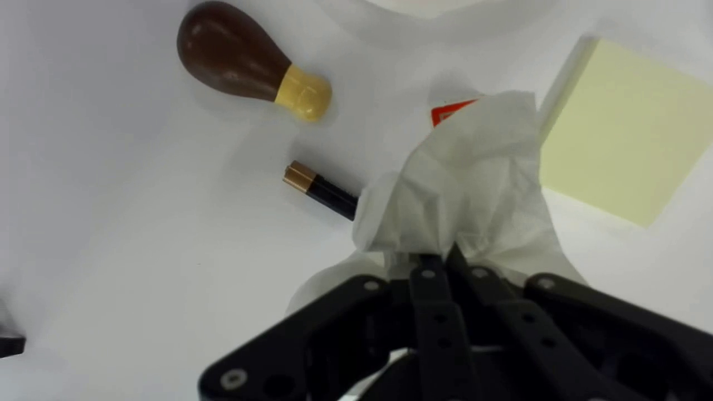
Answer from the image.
- Would you say the black battery or the crumpled white sheet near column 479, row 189 is farther from the camera?
a. the crumpled white sheet
b. the black battery
- b
- Ignore everything else; how wide is the brown bulb-shaped handle?
a. 36 mm
b. 20 mm
- a
- I'd like the distance from the camera to the brown bulb-shaped handle.
a. 80 mm
b. 330 mm
c. 206 mm
d. 128 mm
- c
